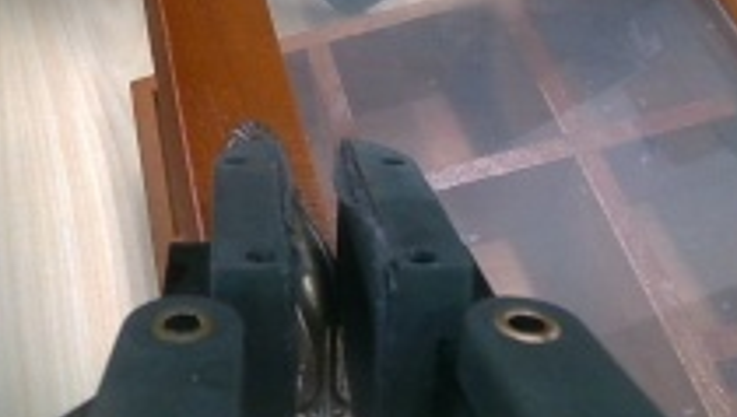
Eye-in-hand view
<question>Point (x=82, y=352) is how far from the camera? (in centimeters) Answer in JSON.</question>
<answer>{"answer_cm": 26}</answer>
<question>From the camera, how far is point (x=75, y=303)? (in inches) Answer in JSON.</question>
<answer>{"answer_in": 11}</answer>
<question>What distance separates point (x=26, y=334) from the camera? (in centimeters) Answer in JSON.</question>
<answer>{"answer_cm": 27}</answer>
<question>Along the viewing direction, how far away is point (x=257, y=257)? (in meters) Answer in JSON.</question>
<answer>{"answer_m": 0.08}</answer>
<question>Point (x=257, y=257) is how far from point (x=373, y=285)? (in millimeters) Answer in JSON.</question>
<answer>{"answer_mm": 13}</answer>
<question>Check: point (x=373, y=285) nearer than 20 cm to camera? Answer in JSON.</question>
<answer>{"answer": true}</answer>
